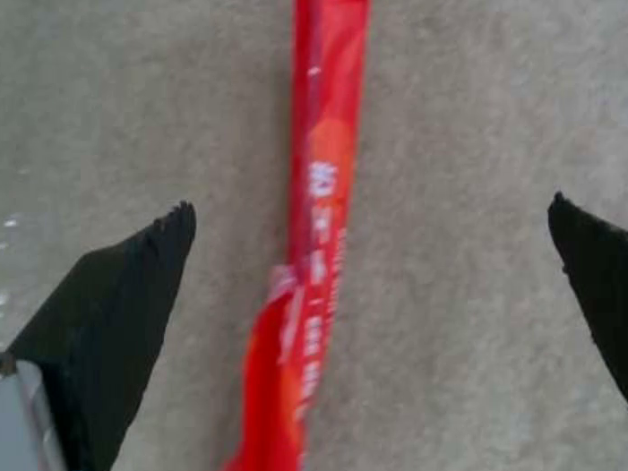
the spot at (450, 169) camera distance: 232 mm.
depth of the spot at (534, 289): 232 mm.
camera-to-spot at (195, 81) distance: 233 mm.
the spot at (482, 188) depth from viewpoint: 232 mm.
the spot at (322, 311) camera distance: 207 mm.
